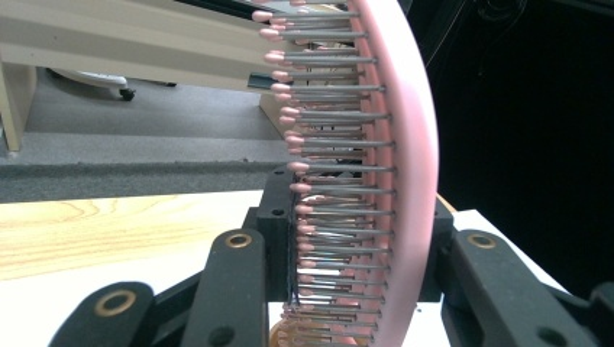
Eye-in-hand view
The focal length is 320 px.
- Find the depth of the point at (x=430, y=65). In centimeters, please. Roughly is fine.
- About 129 centimeters.
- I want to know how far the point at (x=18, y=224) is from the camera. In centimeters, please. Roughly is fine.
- Approximately 25 centimeters.
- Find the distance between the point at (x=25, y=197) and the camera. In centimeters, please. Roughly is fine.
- That's 98 centimeters.
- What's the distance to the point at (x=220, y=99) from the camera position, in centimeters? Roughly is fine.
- I'd estimate 195 centimeters.
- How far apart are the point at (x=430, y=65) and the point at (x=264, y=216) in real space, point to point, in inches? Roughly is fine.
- It's about 55 inches.
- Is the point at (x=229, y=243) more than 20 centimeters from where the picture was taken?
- No
